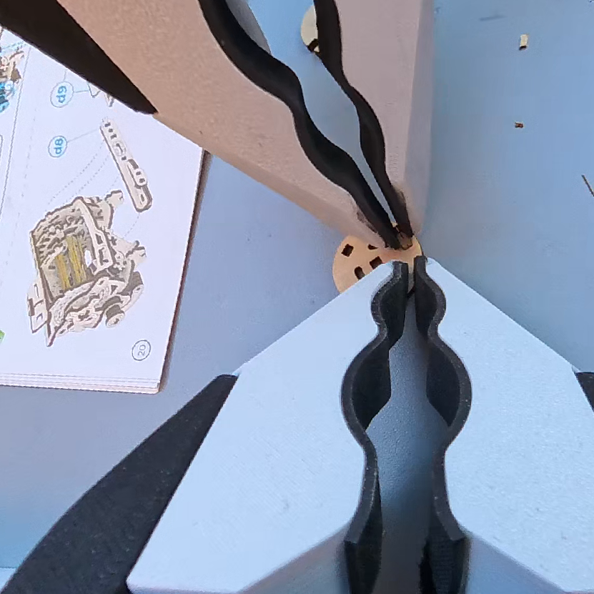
### Give me the depth of the spot at (347, 81).
118 millimeters.

### Which one's further back, the spot at (64, 381) or the spot at (254, 497)?
The spot at (64, 381).

### Along the viewing direction, how far away is the spot at (82, 405)?
190 millimeters.

### In the actual world, the spot at (254, 497) is how far from the spot at (82, 405)?
127 millimeters.

### How far from the spot at (347, 81) is the spot at (64, 381)?
131 millimeters.

